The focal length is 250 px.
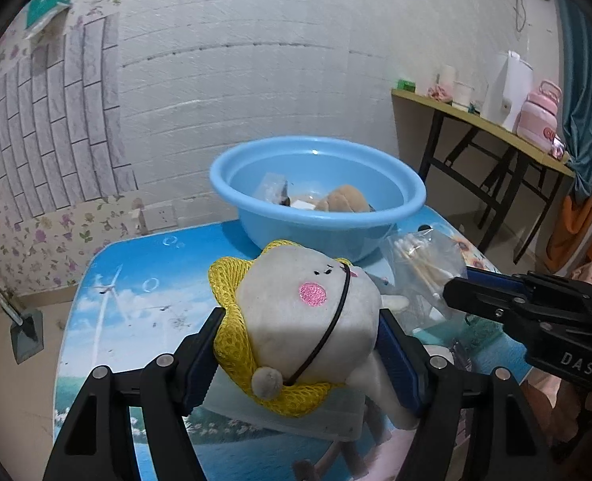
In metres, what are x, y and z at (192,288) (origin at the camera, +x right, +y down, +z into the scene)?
(-0.110, 0.050, 0.240)

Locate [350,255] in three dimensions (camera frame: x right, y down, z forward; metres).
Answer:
(0.055, 0.015, 0.244)

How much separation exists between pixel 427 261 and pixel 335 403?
12.1cm

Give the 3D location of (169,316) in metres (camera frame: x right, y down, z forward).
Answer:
(-0.125, 0.074, 0.209)

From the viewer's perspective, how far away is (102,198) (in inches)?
23.98

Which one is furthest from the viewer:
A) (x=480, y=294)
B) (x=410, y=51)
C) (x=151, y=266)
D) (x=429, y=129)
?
(x=429, y=129)

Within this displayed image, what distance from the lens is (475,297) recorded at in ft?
0.35

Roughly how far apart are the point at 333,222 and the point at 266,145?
0.23 m

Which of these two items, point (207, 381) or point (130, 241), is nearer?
point (207, 381)

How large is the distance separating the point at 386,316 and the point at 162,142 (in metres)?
0.73

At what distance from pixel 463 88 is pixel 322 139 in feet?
1.66

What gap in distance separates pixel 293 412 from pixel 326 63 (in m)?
0.80

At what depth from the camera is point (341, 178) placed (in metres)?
0.37

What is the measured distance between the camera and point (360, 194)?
0.22 metres

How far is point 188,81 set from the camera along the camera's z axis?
51.4 centimetres

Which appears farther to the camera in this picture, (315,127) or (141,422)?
(315,127)

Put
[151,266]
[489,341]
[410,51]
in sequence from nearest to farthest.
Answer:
1. [489,341]
2. [151,266]
3. [410,51]

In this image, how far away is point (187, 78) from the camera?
50.8cm

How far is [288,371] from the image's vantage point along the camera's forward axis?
9.2cm

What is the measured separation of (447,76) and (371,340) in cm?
100.4

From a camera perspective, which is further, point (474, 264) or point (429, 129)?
point (429, 129)

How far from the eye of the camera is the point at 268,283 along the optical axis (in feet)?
0.36

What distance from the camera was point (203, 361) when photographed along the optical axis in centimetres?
8.0
